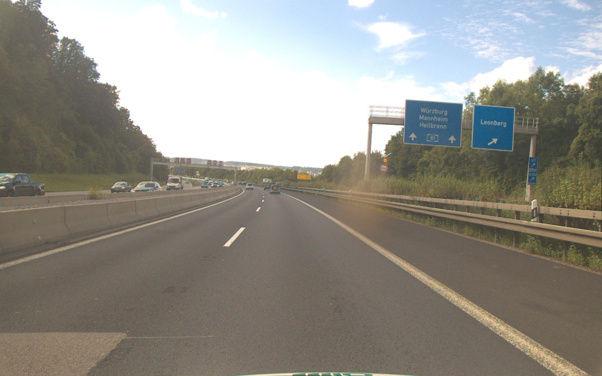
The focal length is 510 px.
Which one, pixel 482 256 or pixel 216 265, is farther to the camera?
pixel 482 256

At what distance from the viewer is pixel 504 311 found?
639 centimetres

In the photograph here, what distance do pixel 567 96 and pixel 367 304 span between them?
5787cm

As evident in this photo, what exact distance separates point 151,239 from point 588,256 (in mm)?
11066

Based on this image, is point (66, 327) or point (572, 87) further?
point (572, 87)

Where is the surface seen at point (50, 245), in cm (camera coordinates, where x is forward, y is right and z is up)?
(1261, -635, -144)

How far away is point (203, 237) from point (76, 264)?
18.0 feet

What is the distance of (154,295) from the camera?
7166 mm

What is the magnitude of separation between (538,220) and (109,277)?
11395 mm

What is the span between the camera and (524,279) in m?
8.77

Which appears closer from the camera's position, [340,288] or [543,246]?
[340,288]

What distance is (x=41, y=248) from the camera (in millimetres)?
12302

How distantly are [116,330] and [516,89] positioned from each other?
66082 mm

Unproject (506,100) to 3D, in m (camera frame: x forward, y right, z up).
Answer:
(58.02, 22.95, 9.28)

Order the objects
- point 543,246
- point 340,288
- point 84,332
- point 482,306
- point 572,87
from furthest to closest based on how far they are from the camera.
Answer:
point 572,87 → point 543,246 → point 340,288 → point 482,306 → point 84,332

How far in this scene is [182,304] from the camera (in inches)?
260

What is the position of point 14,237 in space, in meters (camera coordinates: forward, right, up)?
(11.42, -6.58, -1.14)

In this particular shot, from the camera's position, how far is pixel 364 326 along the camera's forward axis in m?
5.57

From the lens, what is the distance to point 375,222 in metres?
22.2

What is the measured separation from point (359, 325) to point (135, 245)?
8.69 meters

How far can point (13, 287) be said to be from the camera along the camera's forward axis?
24.5 ft

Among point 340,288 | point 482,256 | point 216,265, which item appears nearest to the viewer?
point 340,288

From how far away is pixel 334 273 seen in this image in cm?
901
